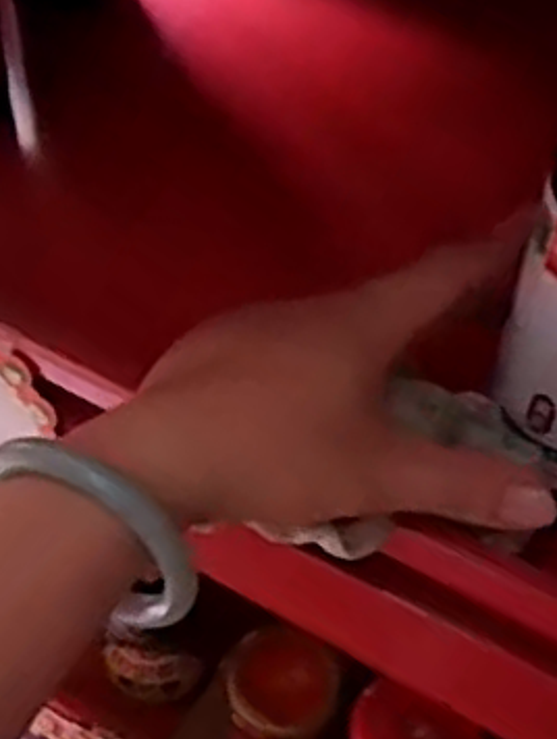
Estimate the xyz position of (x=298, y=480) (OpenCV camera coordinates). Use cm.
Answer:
(0.5, 3.4, 37.0)

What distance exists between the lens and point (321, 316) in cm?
40.5

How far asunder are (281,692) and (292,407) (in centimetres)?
37.7

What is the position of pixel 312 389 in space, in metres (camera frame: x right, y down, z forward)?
(0.010, 0.006, 0.383)

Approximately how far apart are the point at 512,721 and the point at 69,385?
210mm

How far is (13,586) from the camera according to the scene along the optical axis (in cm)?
33.9

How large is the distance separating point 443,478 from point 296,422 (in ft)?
0.17

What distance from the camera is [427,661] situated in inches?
18.62

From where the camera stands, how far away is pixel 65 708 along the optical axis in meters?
0.76

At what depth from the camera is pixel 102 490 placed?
347 mm

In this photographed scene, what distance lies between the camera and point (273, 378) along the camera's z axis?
382 millimetres

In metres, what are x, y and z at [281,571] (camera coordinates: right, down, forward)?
(0.000, 0.077, 0.467)

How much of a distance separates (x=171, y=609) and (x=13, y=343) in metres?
0.14

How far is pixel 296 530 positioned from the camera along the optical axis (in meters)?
0.40

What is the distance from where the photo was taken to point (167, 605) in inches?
14.53

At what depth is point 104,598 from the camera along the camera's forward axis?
0.35 m
